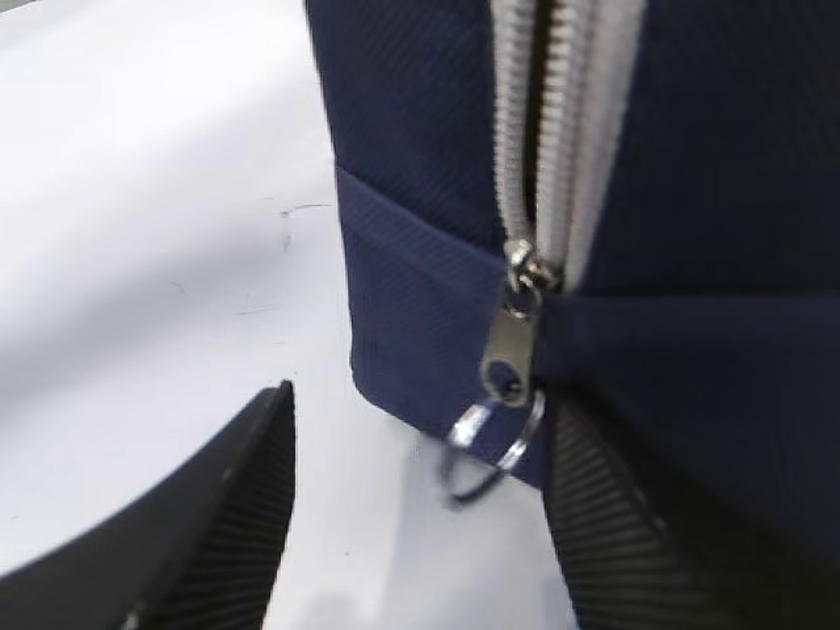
Suppose a robot must pull the zipper at <570, 62>, not push it, so it lines up with the image centre. Which side of the zipper at <570, 62> should the gripper hold, right or left?
Answer:
left
If an object sitting exactly at the photo's centre swapped places with the zipper at <570, 62>, which way would the zipper at <570, 62> move, left or right?
Answer:
left
